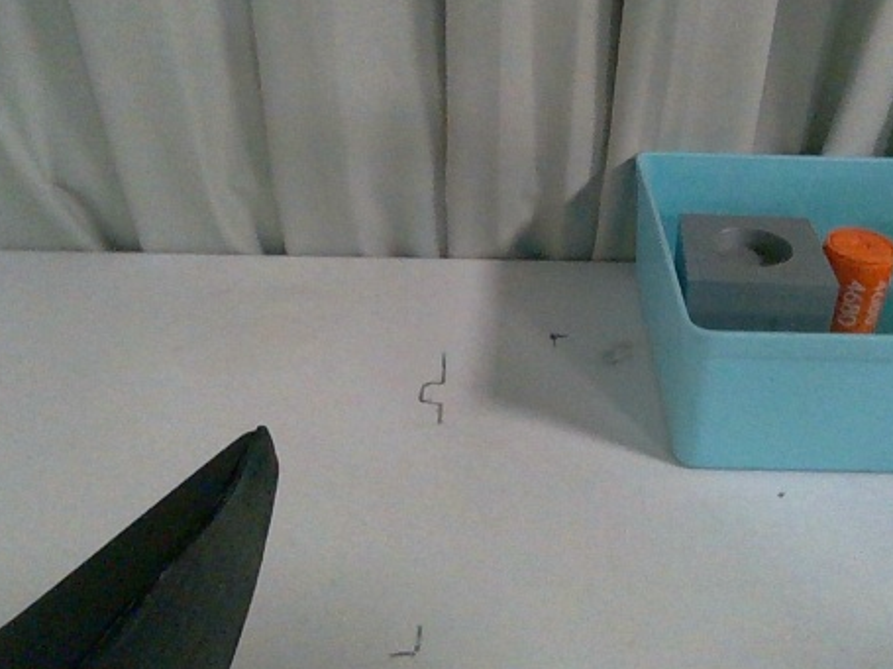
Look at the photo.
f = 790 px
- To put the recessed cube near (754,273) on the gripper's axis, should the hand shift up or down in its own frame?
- down
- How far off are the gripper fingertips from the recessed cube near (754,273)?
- approx. 41.2cm
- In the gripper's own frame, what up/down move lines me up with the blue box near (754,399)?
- down by 20.2cm
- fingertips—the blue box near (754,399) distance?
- approx. 34.9cm
